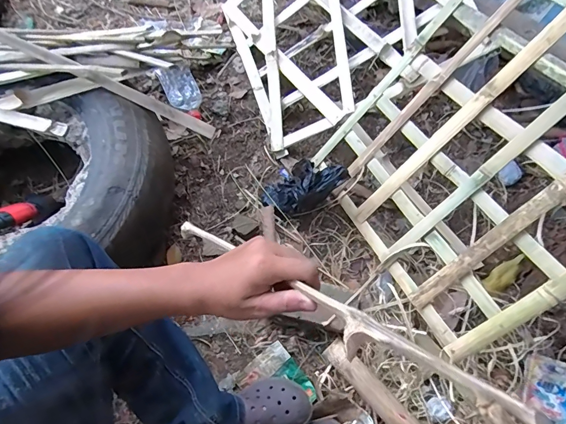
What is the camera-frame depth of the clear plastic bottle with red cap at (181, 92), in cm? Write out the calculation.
Edges: (173, 66), (199, 119)
True size across the line of sight ≈ 14.7 cm
Size in the image = sqrt((199 - 173)^2 + (119 - 66)^2) = 59 px
Focal length ≈ 380 px
Depth = focal length * true size / size in the image = 380 * 14.7 / 59 = 94.7 cm
